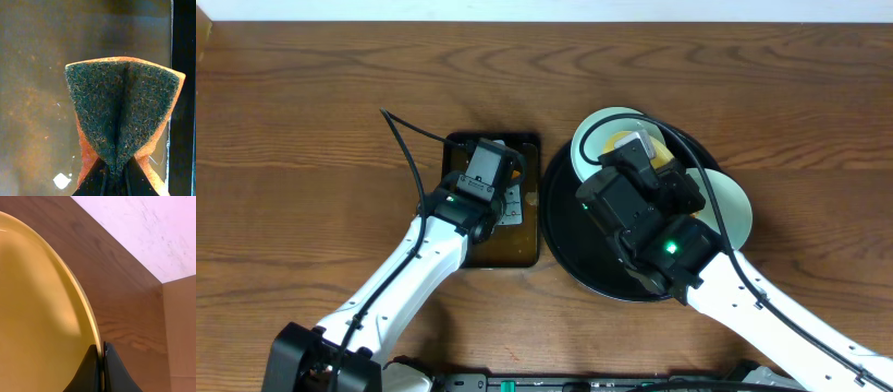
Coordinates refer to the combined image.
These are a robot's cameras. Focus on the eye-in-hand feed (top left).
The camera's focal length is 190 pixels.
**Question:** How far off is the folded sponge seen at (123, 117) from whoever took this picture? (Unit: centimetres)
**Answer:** About 8.4cm from the camera.

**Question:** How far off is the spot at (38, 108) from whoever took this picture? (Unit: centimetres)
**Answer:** About 18.0cm from the camera.

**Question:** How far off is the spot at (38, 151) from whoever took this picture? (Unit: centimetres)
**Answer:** About 18.0cm from the camera.

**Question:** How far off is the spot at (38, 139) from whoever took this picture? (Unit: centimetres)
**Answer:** About 18.0cm from the camera.

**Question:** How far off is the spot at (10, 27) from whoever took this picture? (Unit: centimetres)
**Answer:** About 18.0cm from the camera.

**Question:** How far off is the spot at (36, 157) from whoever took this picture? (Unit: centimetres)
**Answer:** About 18.0cm from the camera.

